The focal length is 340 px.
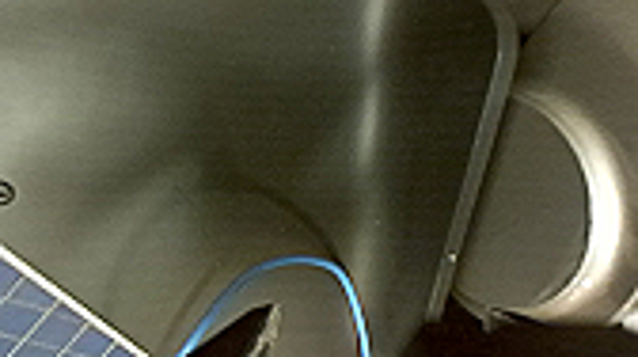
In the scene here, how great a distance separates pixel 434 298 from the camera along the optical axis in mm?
169

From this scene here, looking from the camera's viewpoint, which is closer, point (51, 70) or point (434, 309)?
point (51, 70)

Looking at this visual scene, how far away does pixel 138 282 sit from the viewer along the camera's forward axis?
14.3 cm

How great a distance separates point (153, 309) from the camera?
150 mm

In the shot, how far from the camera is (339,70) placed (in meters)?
0.147

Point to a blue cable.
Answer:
(320, 263)

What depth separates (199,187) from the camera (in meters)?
0.141

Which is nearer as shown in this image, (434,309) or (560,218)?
(560,218)

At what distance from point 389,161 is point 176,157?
0.093 m

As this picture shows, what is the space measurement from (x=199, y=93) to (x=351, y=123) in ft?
0.219

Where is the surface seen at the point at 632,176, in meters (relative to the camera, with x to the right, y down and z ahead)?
(0.100, -0.004, 0.106)

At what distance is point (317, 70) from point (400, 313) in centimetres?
13.2

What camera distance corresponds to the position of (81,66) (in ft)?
0.371

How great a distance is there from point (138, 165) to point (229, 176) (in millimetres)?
35

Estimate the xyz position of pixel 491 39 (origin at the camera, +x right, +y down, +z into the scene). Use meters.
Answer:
(0.065, -0.054, 0.123)

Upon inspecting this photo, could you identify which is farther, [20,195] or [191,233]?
[191,233]

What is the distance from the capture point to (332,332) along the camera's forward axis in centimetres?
19.3

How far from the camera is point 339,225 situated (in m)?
0.172
